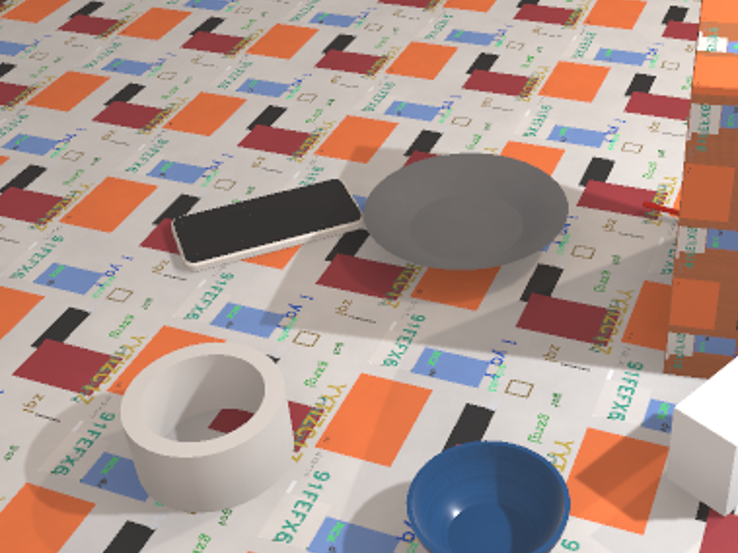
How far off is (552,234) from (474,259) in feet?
0.202

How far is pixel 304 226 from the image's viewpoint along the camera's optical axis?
896mm

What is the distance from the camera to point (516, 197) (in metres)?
0.905

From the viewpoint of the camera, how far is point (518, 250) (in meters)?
0.844

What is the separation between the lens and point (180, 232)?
0.904 metres

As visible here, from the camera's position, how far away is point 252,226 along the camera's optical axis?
902 millimetres

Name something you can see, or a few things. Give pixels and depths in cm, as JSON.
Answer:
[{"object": "plate", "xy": [466, 211], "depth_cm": 90.2}, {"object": "box", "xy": [737, 168], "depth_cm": 63.3}]

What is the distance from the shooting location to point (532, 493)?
65.6cm

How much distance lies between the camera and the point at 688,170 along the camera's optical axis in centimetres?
64.2

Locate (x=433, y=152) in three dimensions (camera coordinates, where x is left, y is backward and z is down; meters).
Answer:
(-0.056, -0.984, -0.109)

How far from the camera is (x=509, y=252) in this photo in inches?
33.42

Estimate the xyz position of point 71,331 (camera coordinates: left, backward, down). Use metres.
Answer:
(0.216, -0.830, 0.040)
